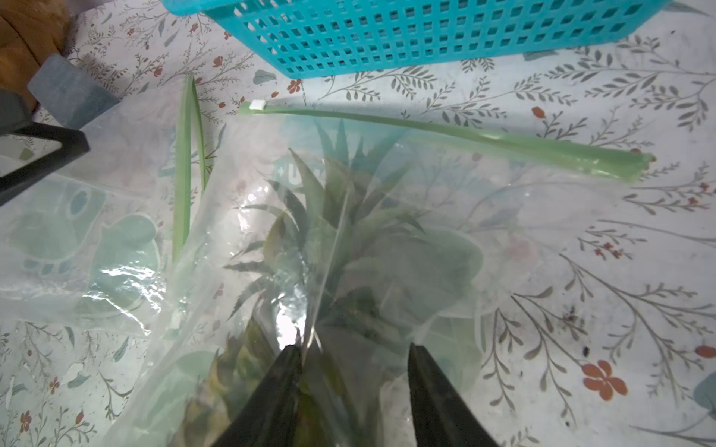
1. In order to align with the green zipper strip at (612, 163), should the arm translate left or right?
Easy: right.
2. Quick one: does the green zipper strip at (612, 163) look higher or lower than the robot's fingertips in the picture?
The green zipper strip at (612, 163) is higher in the picture.
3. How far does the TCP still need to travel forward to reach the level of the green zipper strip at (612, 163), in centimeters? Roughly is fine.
Roughly 9 centimeters ahead of the tips.
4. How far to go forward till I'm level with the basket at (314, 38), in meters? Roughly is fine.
0.18 meters more.
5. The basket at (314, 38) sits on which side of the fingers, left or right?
Left, judging by the image.
